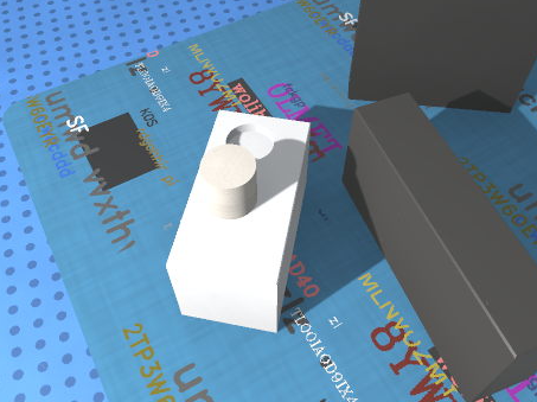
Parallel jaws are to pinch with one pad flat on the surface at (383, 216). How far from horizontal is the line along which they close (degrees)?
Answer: 0°
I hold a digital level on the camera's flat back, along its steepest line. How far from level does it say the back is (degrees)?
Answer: 34°
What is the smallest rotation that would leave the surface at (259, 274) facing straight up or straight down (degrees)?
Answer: 1°
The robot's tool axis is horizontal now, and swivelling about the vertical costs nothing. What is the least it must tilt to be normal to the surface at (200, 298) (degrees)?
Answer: 0°
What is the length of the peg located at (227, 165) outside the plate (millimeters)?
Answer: 24 mm
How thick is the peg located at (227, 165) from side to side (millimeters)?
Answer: 24 mm
